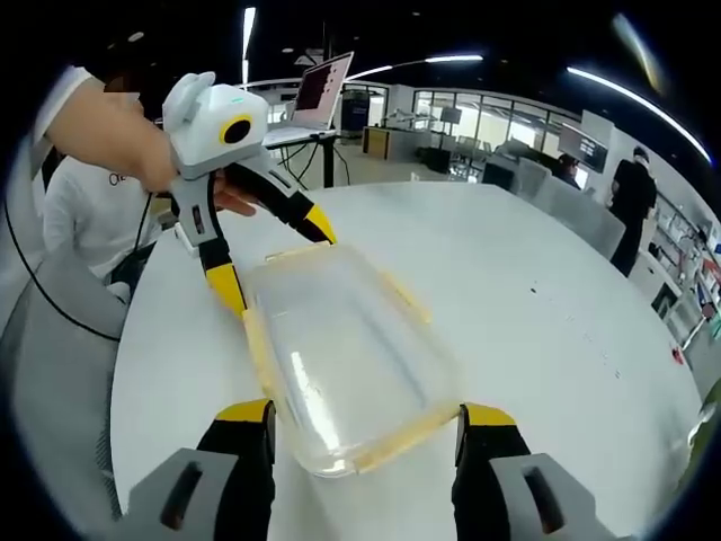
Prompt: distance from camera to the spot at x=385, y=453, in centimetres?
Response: About 9.9 cm

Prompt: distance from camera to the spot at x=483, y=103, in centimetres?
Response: About 354.8 cm

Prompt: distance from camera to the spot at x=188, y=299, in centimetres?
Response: About 25.4 cm

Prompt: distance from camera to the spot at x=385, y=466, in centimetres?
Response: About 13.8 cm

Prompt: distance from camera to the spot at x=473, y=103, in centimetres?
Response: About 372.7 cm

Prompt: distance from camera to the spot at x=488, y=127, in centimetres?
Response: About 374.2 cm

